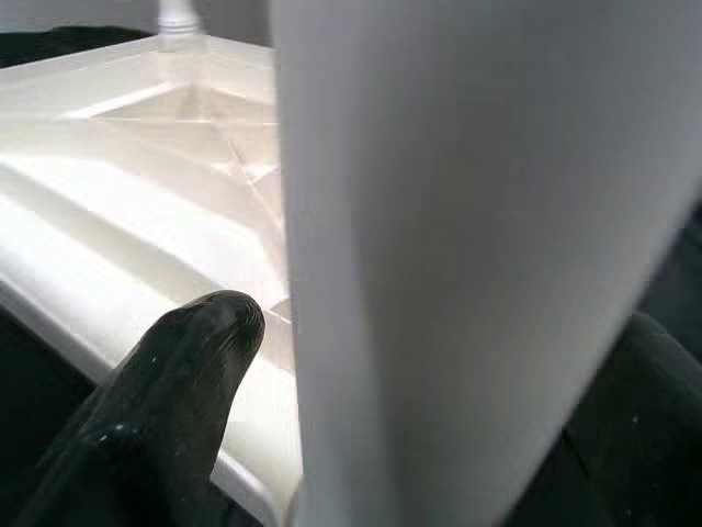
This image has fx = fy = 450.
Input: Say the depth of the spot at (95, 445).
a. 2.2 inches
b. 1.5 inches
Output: a
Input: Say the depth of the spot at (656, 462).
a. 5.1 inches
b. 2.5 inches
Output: b
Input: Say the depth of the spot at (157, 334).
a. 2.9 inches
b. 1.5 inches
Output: a
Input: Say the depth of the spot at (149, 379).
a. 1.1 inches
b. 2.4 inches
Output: b
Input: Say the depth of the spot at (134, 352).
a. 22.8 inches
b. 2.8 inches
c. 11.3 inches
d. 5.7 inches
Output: b
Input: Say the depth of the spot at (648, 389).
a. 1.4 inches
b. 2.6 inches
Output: b
